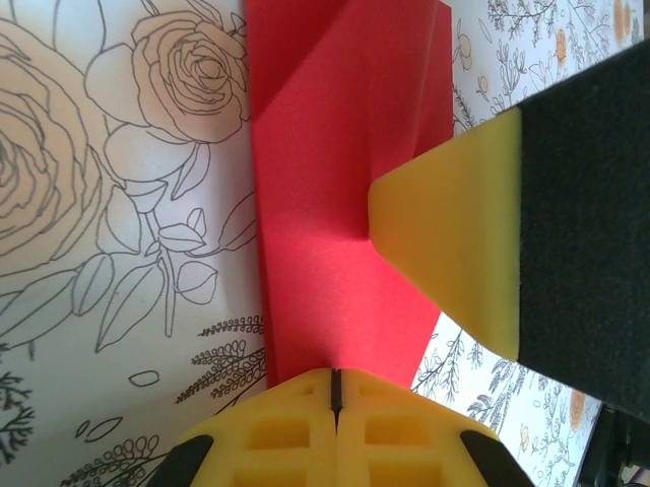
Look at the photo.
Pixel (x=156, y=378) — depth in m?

I'd estimate 0.077 m.

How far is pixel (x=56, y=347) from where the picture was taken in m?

It's 0.065 m away.

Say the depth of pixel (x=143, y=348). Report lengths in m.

Estimated at 0.075 m.

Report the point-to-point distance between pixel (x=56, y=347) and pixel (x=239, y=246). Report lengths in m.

Just about 0.038 m.

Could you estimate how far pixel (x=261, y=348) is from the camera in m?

Looks like 0.094 m.

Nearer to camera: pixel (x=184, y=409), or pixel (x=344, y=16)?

It's pixel (x=184, y=409).

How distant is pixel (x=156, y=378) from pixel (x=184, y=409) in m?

~0.009 m

